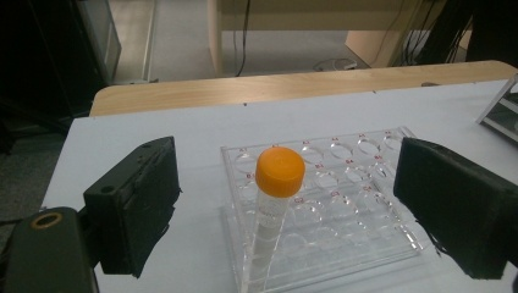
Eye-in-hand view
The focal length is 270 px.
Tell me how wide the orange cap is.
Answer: 0.020 m
